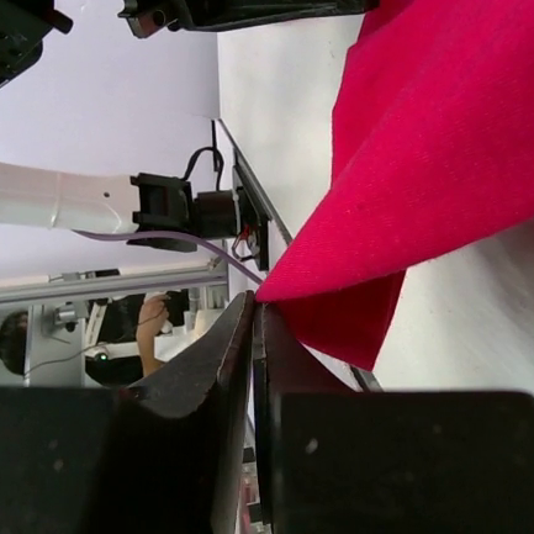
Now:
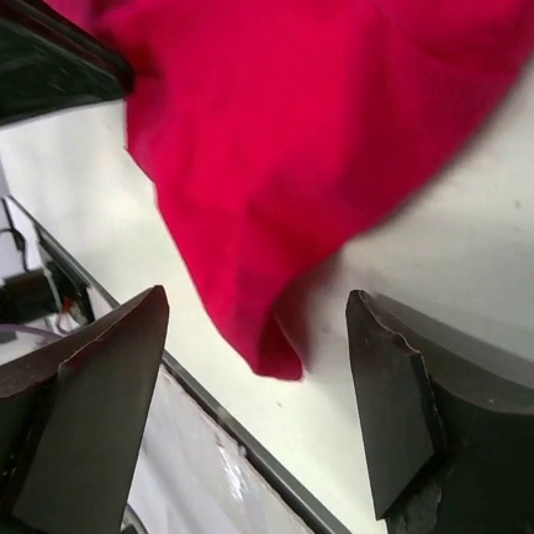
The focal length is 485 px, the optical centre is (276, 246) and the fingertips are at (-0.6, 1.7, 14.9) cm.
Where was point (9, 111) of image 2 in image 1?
[241, 14]
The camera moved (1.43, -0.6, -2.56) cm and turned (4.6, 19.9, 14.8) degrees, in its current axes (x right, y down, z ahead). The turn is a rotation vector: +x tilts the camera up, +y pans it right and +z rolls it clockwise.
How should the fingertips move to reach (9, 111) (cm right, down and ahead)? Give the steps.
Same point in image 1: (241, 14)
Lens distortion: small
Corrected for the turn = (241, 14) rotated by (-4.6, -19.9, -14.8) degrees = (6, 78)
Disparity in y = 78 − 111 = -33 px
Pixels from centre = 78 − 246 = -168 px
Depth = (focal length × move down − pixels from centre × move ahead) ÷ disparity = (485 × (-0.6) − (-168) × (-2.56)) ÷ (-33) = (-291 − 430.08) ÷ (-33) = -721.08 ÷ (-33) = 21.9 cm
Right of the camera ≈ -12.3 cm
Down from the camera ≈ -6.2 cm
Offset = (right, down, depth) − fingertips = (-12.3, -6.2, 21.9) − (-0.6, 1.7, 14.9) = (-11.7, -7.9, 7.0) cm
Would closing now pinch that exact spot? no
